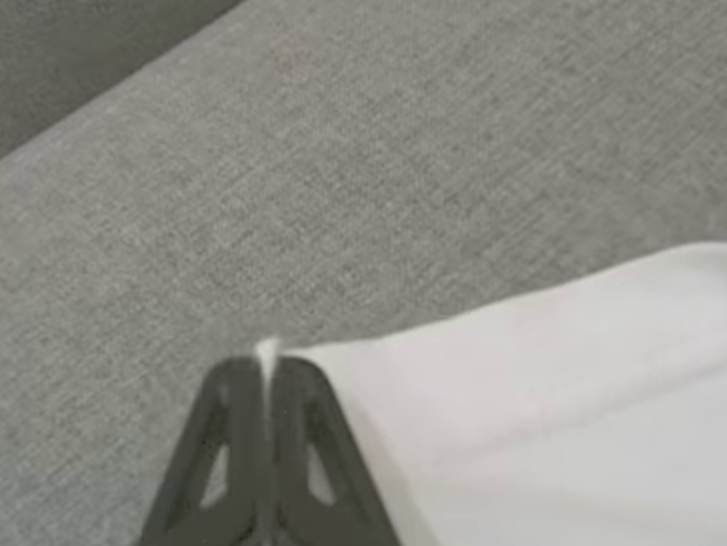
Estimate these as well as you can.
Query: Is pixel (116,512) at a shallower depth than pixel (703,182)? Answer yes or no.
Result: yes
Query: Pixel (607,395) is how far from the camera? A rough figure will do.
Result: 15 cm
Query: Tell me how far into the scene pixel (588,252) sits, measured from the camera. A rough figure will do.
Result: 15 cm
Query: Please estimate how far pixel (690,110) lies from pixel (607,395). A rough figure will do.
Result: 5 cm
Query: what is distance between pixel (703,182) and pixel (116,512)
A rough figure will do.
Result: 11 cm
Query: I want to know how far pixel (406,458) is from the camera. A rough figure will do.
Result: 14 cm
